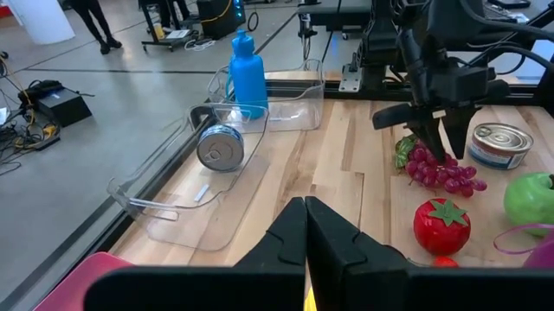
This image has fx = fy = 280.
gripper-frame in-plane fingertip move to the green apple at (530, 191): Right 311 mm / down 106 mm.
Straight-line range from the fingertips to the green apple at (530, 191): 398 mm.
